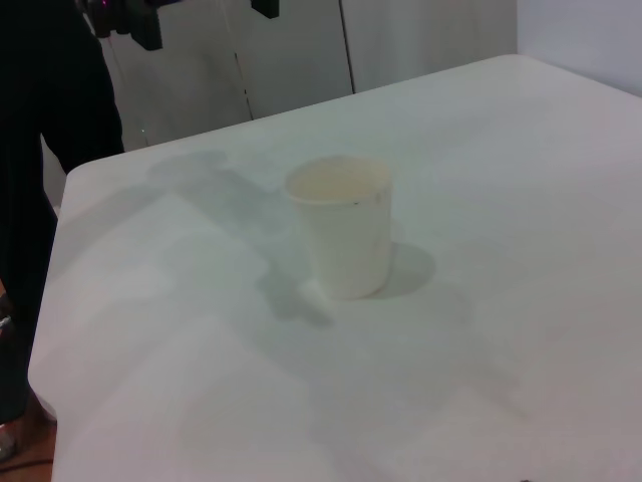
Longest side of the white paper cup near (342, 255) — how long in centimeters? Digits only.
Answer:
10.1
Give your best guess for how wide the white paper cup near (342, 255) is. Measure in centimeters. Digits only.
Answer:
5.9
what is distance of the white paper cup near (342, 255) to the camera
Measure in centimeters. Digits only.
Answer:
40.1
